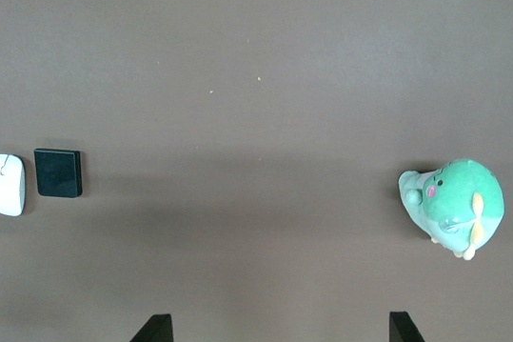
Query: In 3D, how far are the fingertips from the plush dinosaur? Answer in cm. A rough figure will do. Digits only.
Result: 36
